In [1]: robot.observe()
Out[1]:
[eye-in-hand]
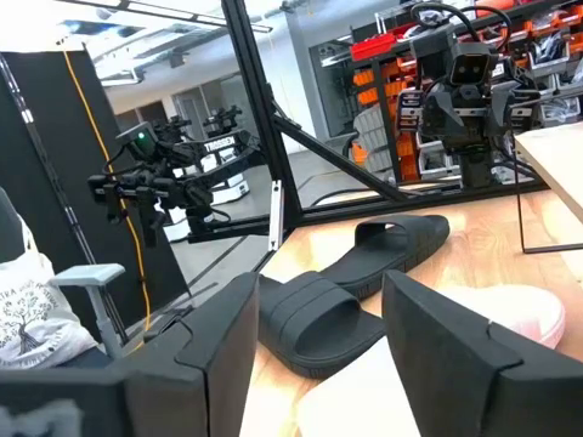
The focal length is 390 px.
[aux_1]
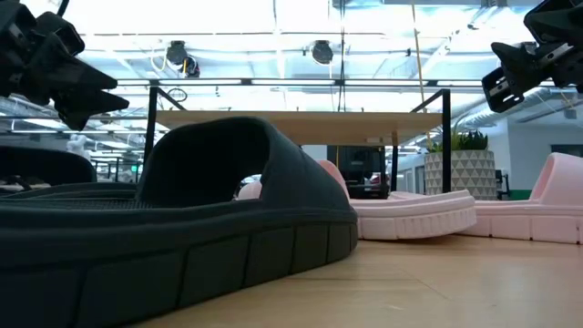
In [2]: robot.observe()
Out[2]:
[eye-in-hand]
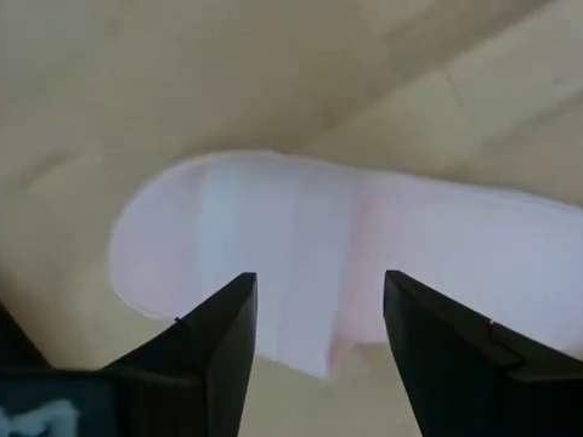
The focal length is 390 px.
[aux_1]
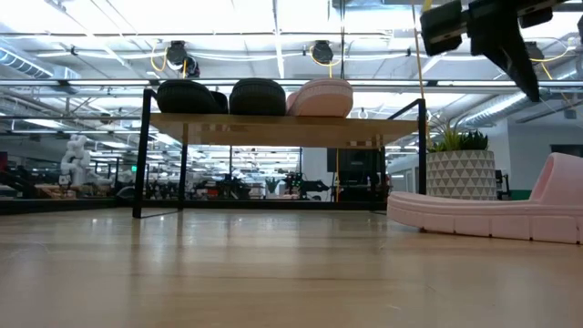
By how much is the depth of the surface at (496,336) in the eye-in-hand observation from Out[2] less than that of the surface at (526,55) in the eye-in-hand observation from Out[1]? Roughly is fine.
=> 1.9m
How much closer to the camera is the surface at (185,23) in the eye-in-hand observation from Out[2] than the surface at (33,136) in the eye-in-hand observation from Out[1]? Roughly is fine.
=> 2.0m
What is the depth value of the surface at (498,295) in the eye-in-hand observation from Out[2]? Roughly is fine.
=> ~0.2m
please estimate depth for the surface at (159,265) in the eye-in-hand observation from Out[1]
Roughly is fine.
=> ~2.8m
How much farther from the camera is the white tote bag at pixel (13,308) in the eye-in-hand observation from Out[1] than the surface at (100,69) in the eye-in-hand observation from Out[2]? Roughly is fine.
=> 1.0m
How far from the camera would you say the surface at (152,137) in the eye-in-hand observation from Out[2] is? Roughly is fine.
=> ~0.2m
